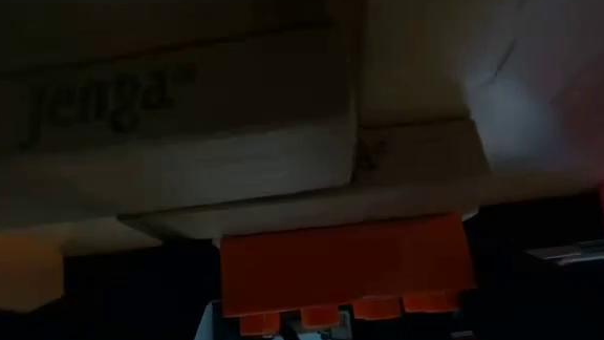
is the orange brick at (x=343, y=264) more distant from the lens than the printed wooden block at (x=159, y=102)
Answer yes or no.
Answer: Yes.
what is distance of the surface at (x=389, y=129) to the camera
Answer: 7.1 cm from the camera.
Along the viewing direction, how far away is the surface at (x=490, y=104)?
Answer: Depth: 6.7 cm.
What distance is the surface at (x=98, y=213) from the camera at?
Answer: Maybe 6.2 cm.
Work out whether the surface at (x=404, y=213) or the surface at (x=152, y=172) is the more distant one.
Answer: The surface at (x=404, y=213) is the more distant one.
